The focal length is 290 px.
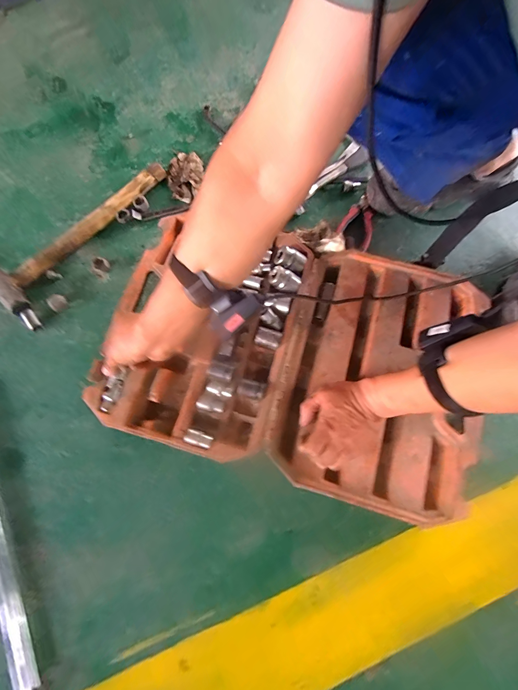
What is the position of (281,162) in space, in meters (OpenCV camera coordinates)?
(0.019, -0.153, 0.244)

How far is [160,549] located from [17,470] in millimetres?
259

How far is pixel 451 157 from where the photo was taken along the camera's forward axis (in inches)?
17.55

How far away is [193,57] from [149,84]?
0.454 feet

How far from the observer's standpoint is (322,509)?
17.55 inches

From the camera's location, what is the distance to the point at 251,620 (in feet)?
1.345

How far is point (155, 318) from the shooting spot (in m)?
0.355

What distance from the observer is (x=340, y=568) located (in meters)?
0.429

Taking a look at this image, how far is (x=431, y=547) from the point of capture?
0.428 meters

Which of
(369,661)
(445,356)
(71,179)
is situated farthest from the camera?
(71,179)

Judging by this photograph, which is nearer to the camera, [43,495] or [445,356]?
[445,356]

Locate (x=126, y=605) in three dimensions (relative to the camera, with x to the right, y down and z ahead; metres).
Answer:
(-0.189, 0.373, 0.417)

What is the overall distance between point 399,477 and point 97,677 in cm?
50.0

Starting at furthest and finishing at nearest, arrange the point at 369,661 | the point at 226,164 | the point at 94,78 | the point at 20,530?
the point at 94,78 → the point at 20,530 → the point at 369,661 → the point at 226,164

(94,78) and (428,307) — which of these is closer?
(428,307)

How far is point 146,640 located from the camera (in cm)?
40.7

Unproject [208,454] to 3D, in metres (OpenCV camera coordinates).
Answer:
(-0.073, 0.158, 0.422)

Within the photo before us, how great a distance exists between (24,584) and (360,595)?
19.02 inches

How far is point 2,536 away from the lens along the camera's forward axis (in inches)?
17.19

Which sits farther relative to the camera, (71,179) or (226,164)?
(71,179)

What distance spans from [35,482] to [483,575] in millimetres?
680

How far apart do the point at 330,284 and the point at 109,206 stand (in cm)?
44.7

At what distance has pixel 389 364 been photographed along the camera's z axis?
18.03 inches
